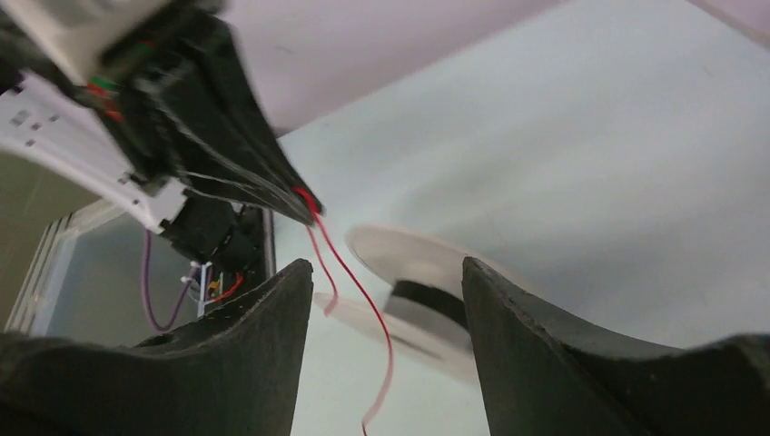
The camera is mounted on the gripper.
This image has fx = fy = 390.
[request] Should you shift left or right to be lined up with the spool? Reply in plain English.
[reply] For the spool, it's right.
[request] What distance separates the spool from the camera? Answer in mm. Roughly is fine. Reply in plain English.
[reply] Roughly 335 millimeters.
